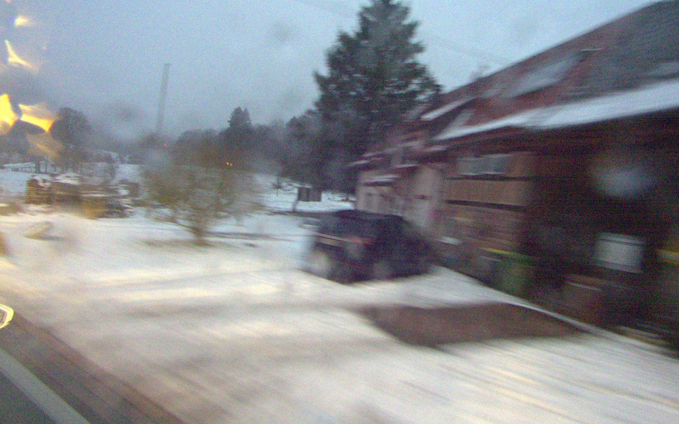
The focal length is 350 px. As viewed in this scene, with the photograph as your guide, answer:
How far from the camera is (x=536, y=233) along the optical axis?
31.4 feet

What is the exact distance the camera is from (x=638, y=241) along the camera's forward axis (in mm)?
7194

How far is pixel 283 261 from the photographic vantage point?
371 inches

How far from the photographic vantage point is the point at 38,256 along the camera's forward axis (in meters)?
6.50

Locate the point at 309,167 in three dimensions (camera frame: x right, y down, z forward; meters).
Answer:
(-2.65, -4.41, 29.42)

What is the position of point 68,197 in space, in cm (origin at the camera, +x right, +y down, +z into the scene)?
(-1266, -108, 1622)

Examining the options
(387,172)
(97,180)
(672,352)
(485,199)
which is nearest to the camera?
(672,352)

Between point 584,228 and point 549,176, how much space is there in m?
1.74

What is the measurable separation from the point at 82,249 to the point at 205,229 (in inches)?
111

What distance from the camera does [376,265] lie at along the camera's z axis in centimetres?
820

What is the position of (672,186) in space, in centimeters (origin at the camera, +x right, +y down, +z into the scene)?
(645, -65, 679)

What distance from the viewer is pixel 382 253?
828 cm

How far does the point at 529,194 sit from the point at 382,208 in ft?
34.3

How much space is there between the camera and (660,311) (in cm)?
674

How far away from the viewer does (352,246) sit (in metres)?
7.80

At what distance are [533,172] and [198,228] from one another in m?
9.67

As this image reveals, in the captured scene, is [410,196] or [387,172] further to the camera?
[387,172]

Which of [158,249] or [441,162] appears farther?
[441,162]

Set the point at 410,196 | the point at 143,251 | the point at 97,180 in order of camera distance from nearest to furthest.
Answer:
the point at 143,251
the point at 97,180
the point at 410,196

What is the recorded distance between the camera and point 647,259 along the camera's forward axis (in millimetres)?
7074

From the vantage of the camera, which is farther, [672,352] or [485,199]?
[485,199]

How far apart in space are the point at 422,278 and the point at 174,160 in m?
7.22

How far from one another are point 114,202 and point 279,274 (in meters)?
13.6
